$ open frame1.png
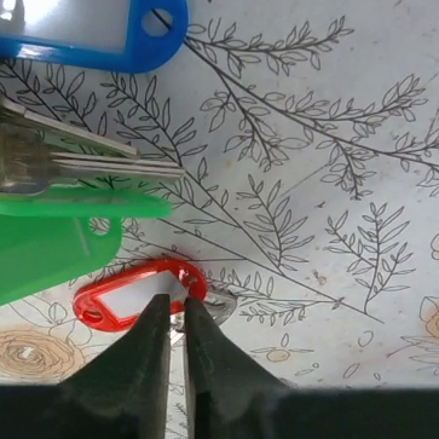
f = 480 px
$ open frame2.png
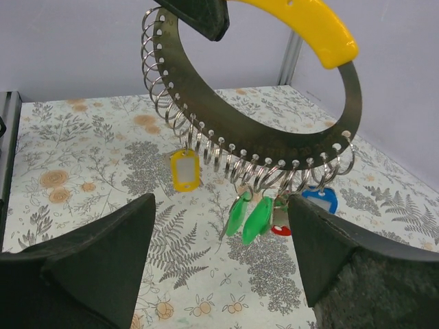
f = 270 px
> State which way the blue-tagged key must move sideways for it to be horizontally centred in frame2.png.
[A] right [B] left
B
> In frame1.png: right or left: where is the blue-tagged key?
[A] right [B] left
B
